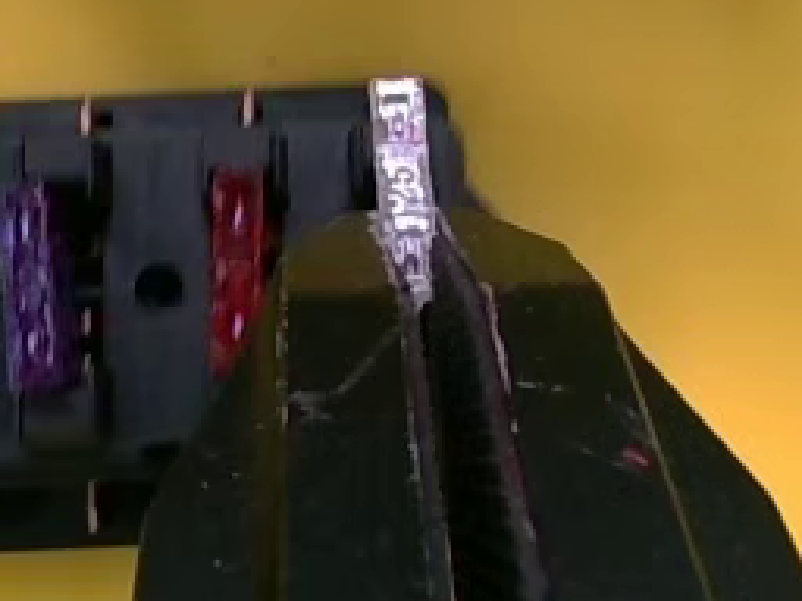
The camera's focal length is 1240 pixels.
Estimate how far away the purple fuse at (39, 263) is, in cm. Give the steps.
Real span ≈ 2.3 cm
Opposite edges: (35, 182), (47, 391)
Span in the image = sqrt((47 - 35)^2 + (391 - 182)^2) = 209 px
Depth = focal length * real span / span in the image = 1240 * 2.3 / 209 = 13.6 cm
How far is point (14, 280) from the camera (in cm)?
13.6
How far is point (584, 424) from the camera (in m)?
0.067
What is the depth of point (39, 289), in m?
0.135
